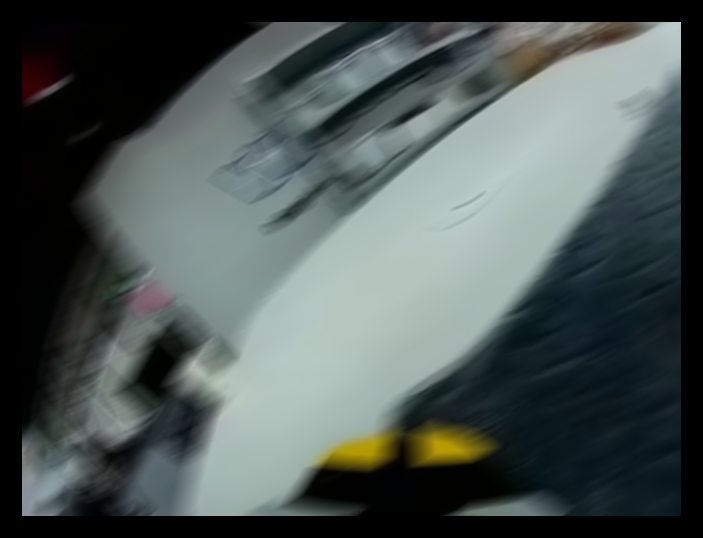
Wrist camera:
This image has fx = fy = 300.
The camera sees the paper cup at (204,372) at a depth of 15.8 in.
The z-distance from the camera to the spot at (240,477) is 7.8 in.
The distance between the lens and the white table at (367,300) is 10.8 in.
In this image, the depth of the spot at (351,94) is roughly 69.6 in.
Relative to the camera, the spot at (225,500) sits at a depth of 7.3 in.
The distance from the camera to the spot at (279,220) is 96.6 in.
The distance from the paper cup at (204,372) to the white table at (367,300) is 11.9 in.
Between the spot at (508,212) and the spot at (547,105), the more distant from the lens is the spot at (547,105).
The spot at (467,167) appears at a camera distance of 14.9 in.
